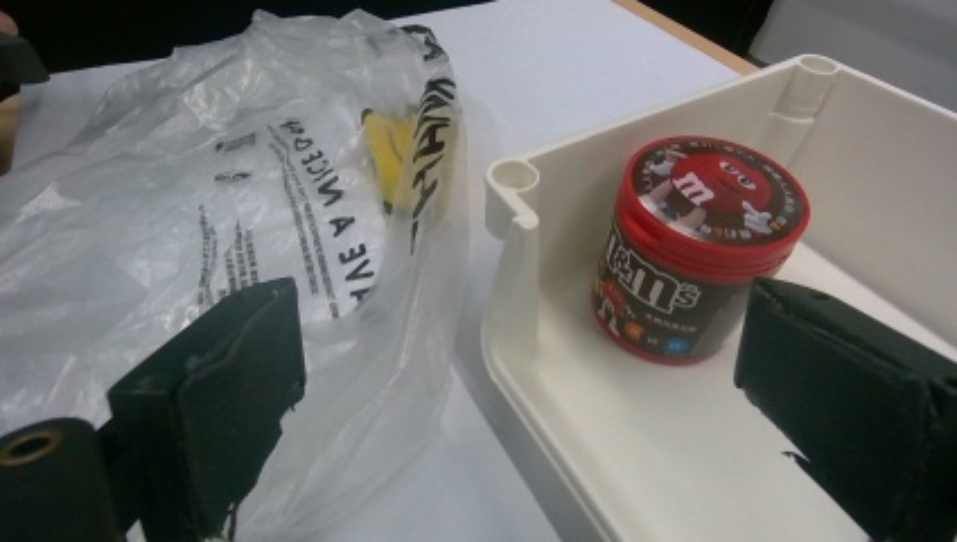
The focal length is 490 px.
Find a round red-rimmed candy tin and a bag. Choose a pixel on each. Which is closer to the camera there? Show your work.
Round red-rimmed candy tin: pixel (712, 208), depth ≈ 16.6 cm
Bag: pixel (258, 165), depth ≈ 29.3 cm
Comparison: 16.6 < 29.3
Closer to the camera: round red-rimmed candy tin
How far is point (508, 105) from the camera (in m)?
0.351
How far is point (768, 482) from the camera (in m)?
0.182
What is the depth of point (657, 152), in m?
0.188
